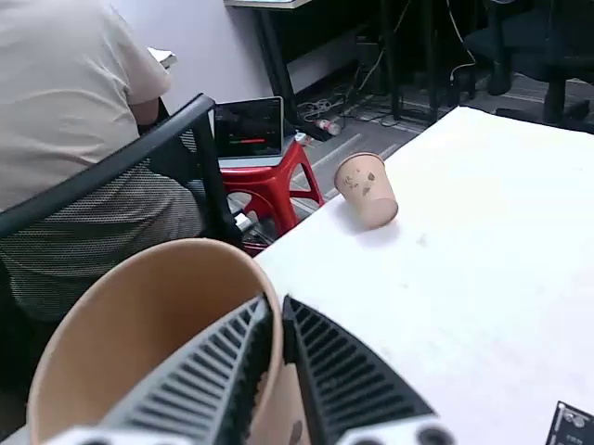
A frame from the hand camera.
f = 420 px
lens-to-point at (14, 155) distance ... 56 centimetres
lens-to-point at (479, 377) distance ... 37 centimetres
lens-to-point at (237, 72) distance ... 207 centimetres
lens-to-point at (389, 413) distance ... 8 centimetres
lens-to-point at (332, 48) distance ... 233 centimetres
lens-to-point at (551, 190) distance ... 52 centimetres
